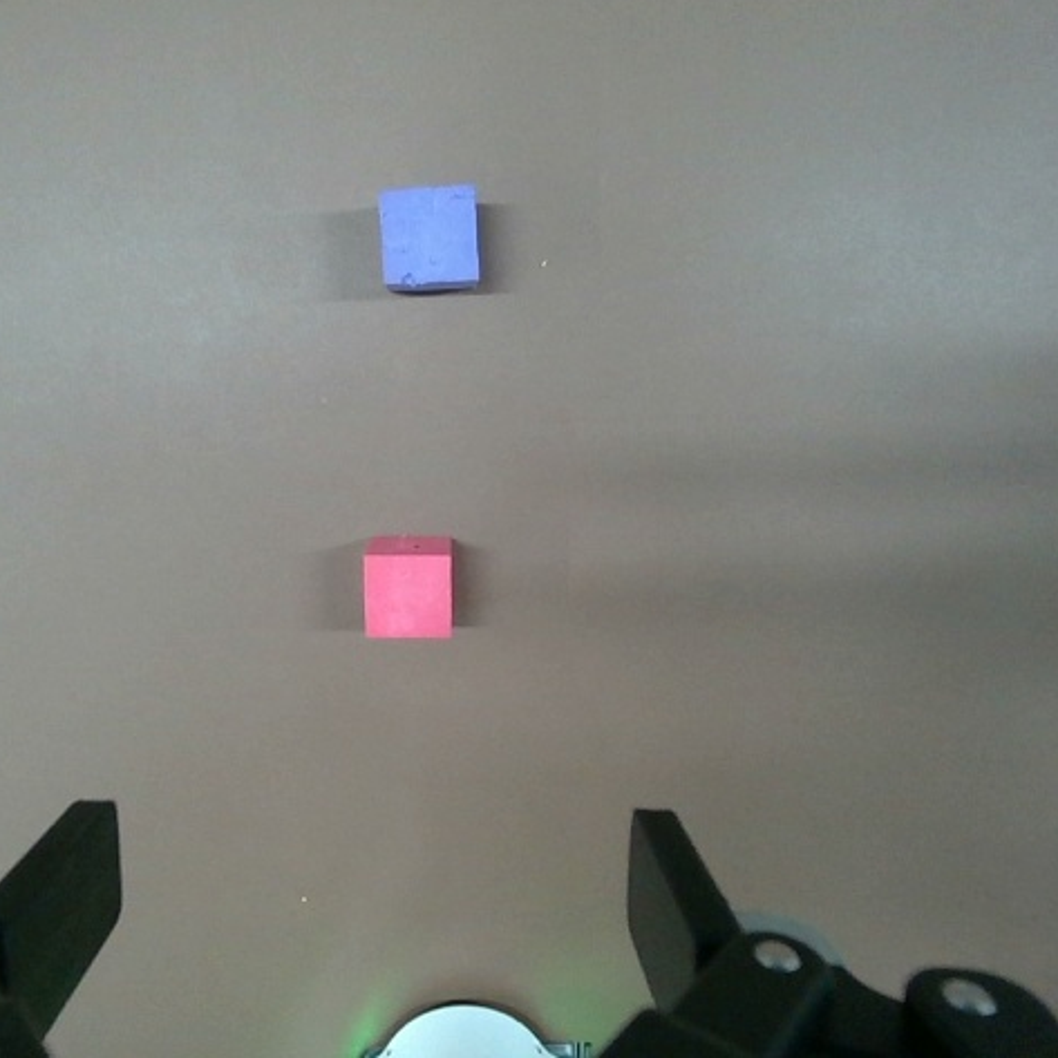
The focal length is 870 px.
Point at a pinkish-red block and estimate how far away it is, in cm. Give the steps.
Pixel: (408, 589)
Endpoints: (409, 537), (409, 638)
Span in pixels = 638 - 537 = 101 px
True span: about 7.1 cm
Depth = focal length * true span / span in pixels = 870 * 7.1 / 101 = 61.2 cm
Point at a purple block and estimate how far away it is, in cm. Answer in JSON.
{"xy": [430, 235], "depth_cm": 55.1}
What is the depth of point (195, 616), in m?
0.664
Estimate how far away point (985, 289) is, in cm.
60.8
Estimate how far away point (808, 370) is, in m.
0.620
